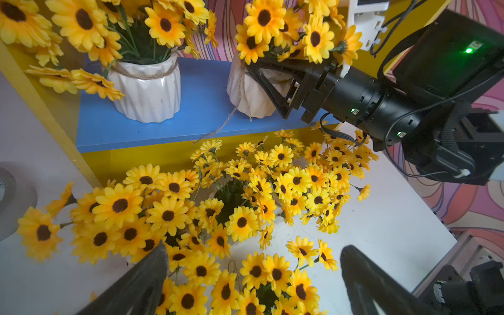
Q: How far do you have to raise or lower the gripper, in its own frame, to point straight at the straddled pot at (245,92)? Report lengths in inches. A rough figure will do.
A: Up 2 in.
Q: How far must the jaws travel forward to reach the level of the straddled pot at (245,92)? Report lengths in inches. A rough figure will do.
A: ~8 in.
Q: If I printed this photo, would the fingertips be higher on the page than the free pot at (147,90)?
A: No.
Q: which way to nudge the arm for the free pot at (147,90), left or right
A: Left.
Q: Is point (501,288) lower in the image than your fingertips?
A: Yes.
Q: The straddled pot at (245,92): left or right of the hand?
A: Left.
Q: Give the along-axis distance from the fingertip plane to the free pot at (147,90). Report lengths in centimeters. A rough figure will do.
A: ~16 cm.
